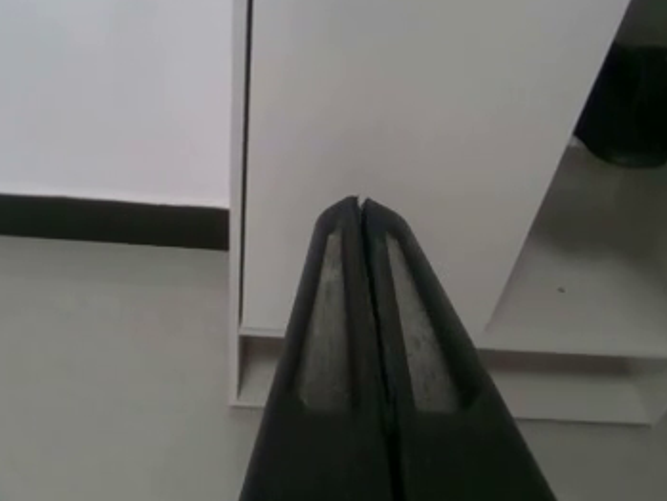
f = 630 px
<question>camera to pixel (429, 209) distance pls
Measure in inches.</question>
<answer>18.7 in</answer>
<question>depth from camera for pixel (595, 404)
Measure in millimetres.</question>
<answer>709 mm</answer>
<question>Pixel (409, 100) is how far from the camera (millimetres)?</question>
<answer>410 mm</answer>
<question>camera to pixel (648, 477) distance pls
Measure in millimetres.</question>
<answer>673 mm</answer>
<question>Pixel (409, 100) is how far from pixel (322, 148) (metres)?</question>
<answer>0.067 m</answer>
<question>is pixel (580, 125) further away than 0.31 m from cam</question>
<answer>yes</answer>
